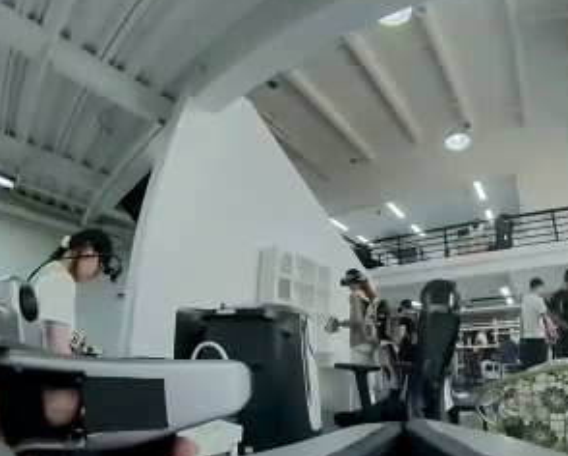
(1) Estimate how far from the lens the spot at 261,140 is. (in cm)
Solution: Depth: 394.6 cm.
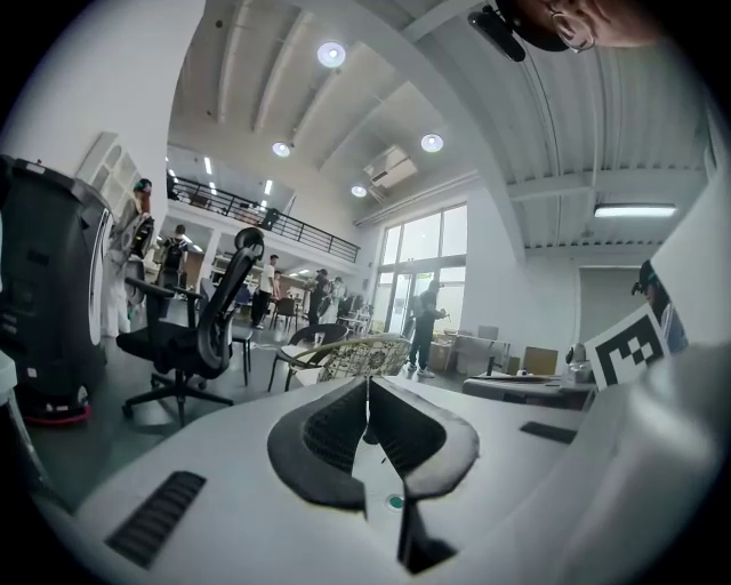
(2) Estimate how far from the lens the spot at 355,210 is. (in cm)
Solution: Depth: 652.2 cm.
